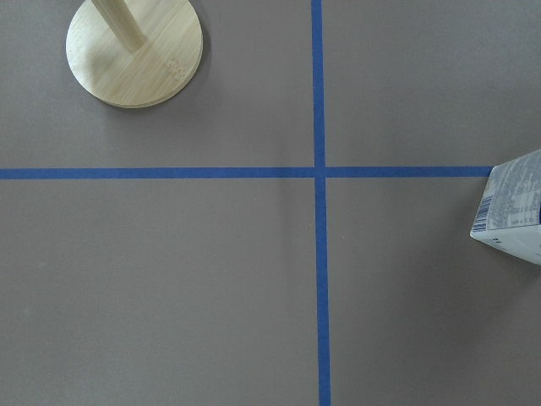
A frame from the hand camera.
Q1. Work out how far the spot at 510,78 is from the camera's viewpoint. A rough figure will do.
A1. Somewhere near 37 centimeters.

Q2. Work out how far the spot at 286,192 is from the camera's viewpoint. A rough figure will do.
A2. Somewhere near 36 centimeters.

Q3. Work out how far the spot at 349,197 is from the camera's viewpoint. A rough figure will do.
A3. Somewhere near 36 centimeters.

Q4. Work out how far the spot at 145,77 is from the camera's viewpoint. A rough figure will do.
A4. Somewhere near 37 centimeters.

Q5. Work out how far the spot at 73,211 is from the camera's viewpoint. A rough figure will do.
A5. Somewhere near 36 centimeters.

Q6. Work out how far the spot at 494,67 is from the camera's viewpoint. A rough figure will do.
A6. Somewhere near 37 centimeters.

